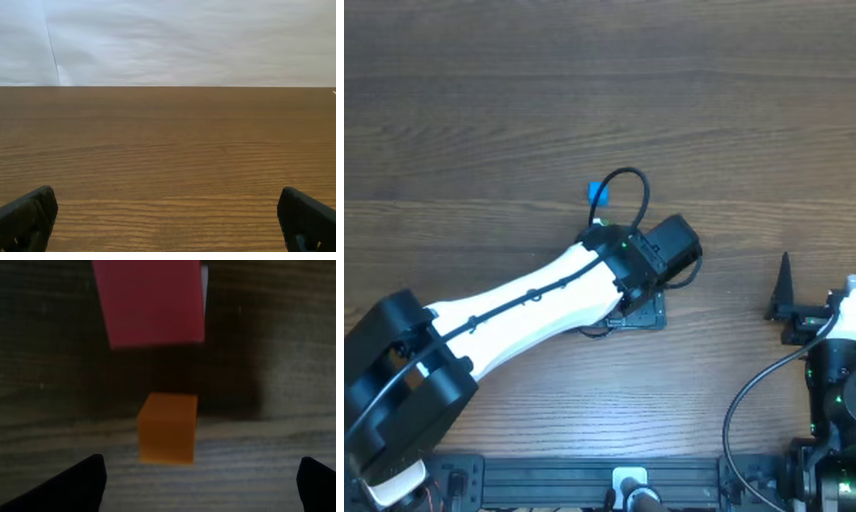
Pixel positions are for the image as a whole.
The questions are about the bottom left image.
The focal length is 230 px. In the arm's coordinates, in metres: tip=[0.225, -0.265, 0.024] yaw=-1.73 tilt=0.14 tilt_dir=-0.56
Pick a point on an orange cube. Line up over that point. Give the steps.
Orange cube: at (167, 428)
Spot straight below the gripper: (199, 428)
Offset right in the image ≈ -0.015 m
Offset up in the image ≈ 0.015 m
Image right, in the arm's axes = (cos(yaw), sin(yaw)) = (cos(-1.73), sin(-1.73)) = (-0.159, -0.987)
Image up, in the arm's axes = (-sin(yaw), cos(yaw)) = (0.987, -0.159)
Move = offset right × image right + offset up × image up = -0.015 × (-0.159, -0.987) + 0.015 × (0.987, -0.159) = (0.017, 0.012) m
New position = tip + move = (0.225, -0.265) + (0.017, 0.012) = (0.242, -0.253) m
Distance to move = √(0.017² + 0.012²) = 0.021 m
Already lined up (within 0.02 m)? 0.021 ≥ 0.02, so no
